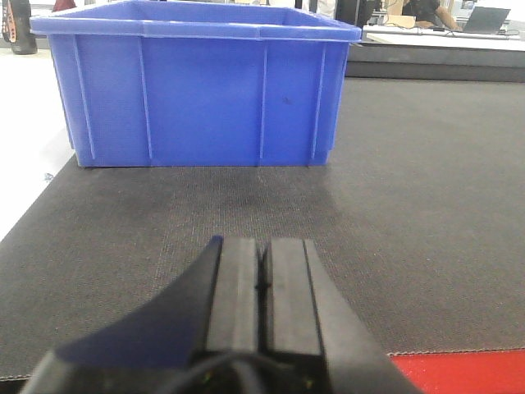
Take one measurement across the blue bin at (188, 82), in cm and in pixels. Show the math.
Real span ≈ 31.3 cm
Opposite edges: (59, 83), (342, 82)
Span in pixels = √((342 - 59)² + (83 - 82)²) = 283 px
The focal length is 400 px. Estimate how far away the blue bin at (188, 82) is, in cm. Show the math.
Depth = focal length · real span / span in pixels = 400 · 31.3 / 283 = 44.2 cm
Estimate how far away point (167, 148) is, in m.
0.487
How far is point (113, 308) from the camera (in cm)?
28.1
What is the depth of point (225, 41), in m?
0.435
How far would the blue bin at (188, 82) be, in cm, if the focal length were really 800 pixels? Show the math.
Depth = focal length · real span / span in pixels = 800 · 31.3 / 283 = 88.5 cm
